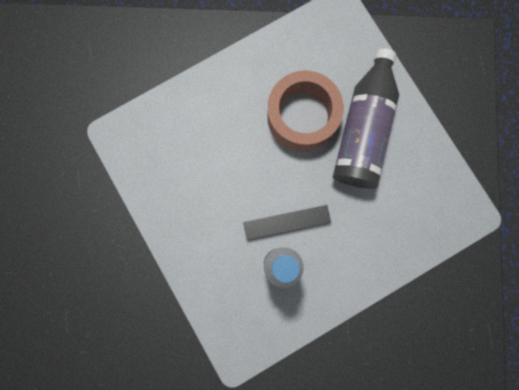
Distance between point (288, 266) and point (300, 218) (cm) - 15.7 centimetres
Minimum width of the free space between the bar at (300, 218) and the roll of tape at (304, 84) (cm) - 8.5 centimetres
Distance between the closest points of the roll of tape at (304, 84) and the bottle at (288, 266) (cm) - 14.6 centimetres
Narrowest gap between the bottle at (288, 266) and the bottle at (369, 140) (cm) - 12.1 centimetres
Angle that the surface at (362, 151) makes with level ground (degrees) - 8°
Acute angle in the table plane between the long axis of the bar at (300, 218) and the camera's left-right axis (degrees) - 12°
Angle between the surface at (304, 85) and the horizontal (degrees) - 90°
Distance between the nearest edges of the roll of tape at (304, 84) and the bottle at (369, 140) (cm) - 0.8 centimetres
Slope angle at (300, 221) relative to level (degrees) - 0°
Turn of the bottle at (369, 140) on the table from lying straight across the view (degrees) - 75°
